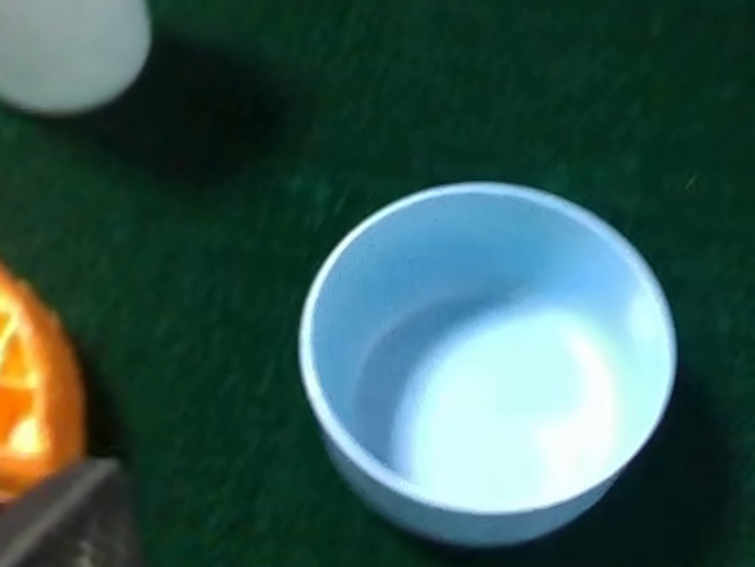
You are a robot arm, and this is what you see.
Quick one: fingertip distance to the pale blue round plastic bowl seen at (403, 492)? I estimate 0.208 m.
